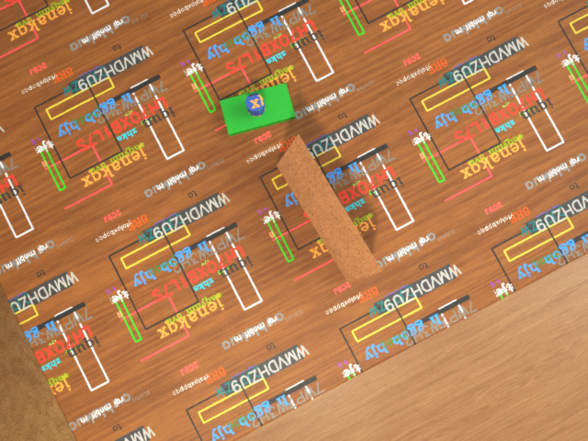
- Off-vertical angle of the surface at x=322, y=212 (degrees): 17
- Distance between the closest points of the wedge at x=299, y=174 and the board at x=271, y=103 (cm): 3
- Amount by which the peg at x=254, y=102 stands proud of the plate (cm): 2
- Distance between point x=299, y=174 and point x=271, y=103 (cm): 9
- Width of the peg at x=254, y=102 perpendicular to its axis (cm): 2
